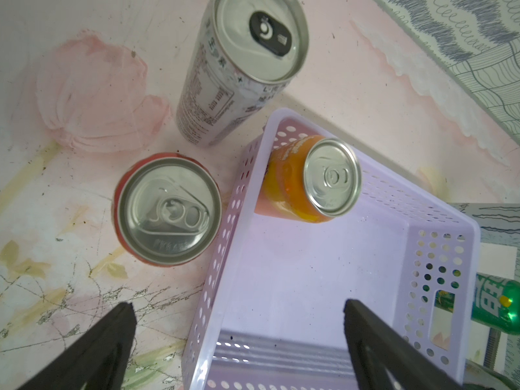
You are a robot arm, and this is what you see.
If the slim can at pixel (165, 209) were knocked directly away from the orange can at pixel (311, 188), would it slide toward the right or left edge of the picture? left
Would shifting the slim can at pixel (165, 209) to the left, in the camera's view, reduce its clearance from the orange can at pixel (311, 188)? no
